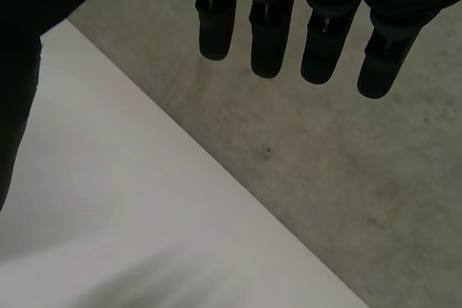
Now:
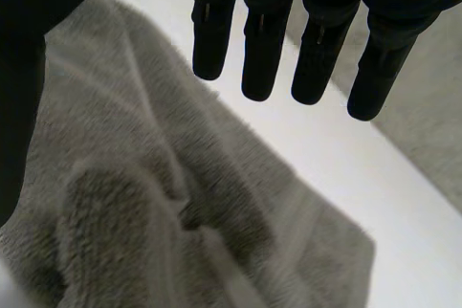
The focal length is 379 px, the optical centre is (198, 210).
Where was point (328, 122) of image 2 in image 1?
[240, 231]
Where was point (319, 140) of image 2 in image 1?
[230, 250]
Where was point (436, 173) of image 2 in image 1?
[347, 273]
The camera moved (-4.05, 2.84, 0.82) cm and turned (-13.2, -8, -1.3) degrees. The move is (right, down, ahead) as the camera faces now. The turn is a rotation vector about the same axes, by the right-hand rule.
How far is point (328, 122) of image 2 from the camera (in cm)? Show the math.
Same point in image 1: (240, 231)
Lens distortion: small
With the camera's turn undone = (240, 231) rotated by (13.2, 8, 1.3) degrees = (296, 144)
Disparity in x = 296 - 328 = -32 px
Pixels from centre = 296 - 198 = 98 px
Depth = (focal length * move right - pixels from centre * move ahead) / disparity = (379 * (-4.05) - 98 * 0.82) / (-32) = (-1534.95 - 80.36) / (-32) = -1615.31 / (-32) = 50.5 cm
